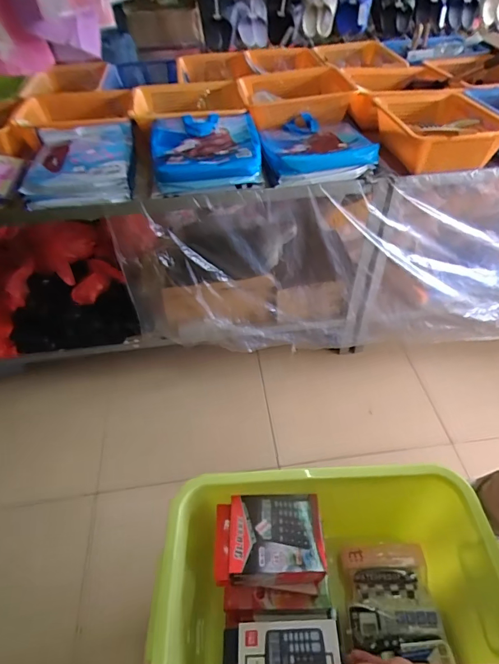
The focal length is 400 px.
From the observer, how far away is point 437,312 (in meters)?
1.541

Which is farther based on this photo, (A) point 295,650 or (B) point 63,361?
(B) point 63,361

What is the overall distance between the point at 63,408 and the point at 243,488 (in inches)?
39.55

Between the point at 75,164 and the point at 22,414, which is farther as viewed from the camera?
the point at 22,414

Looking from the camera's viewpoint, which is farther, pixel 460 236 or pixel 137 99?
pixel 460 236

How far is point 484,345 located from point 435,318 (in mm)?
315

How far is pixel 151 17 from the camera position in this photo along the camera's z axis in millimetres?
2160

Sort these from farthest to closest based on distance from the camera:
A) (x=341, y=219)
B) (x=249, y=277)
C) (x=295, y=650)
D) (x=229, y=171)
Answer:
(x=341, y=219)
(x=249, y=277)
(x=229, y=171)
(x=295, y=650)

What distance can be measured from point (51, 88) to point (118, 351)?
1142mm

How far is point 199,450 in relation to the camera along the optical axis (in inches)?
58.22

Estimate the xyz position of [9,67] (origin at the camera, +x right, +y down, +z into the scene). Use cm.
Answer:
(-67.0, -74.1, 111.3)

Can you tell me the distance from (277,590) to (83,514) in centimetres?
85.1

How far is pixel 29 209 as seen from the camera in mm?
1057

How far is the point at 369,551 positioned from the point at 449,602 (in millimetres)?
154

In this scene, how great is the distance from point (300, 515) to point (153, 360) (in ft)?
3.215

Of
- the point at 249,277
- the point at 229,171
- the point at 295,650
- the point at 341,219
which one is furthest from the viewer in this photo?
the point at 341,219

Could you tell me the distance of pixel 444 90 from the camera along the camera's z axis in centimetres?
128.0

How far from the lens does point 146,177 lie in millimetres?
1214

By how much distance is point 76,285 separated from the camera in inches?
55.59

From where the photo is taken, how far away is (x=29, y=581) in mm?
1132

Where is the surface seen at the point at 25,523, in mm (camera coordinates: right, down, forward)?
(-698, 597, 1241)

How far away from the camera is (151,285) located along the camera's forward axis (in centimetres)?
134.6

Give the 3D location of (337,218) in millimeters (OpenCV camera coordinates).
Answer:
(350, -453, 1589)
